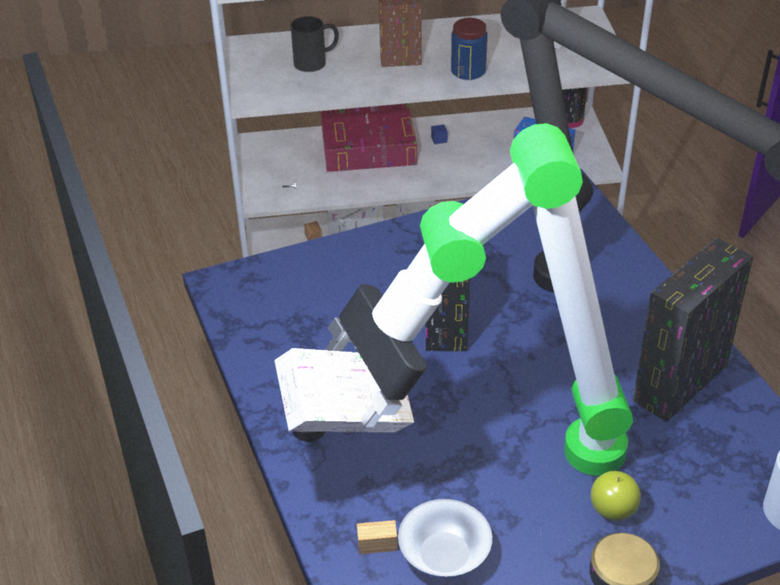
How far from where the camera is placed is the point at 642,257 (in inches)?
79.13

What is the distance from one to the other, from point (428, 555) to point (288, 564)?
2.713 feet

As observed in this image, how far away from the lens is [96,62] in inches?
145.45

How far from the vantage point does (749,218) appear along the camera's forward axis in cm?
300.4

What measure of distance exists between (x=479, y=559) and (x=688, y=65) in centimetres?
243.4

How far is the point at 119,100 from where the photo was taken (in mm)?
3542

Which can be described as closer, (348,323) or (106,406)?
(348,323)

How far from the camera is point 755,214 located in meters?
3.031

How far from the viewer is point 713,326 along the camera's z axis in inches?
66.76

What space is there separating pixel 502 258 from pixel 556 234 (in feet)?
2.042

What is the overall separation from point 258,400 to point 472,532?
1.279ft

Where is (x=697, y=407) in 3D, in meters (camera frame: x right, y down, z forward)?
(0.443, 0.165, 1.764)

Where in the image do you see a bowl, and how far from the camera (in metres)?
(444, 539), 1.596 metres

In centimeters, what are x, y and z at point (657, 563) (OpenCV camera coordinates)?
(33.3, 33.8, 152.7)

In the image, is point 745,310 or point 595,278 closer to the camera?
point 595,278

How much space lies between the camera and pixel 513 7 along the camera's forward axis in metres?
1.672

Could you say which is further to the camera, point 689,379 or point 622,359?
point 622,359

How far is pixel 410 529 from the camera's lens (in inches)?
62.51
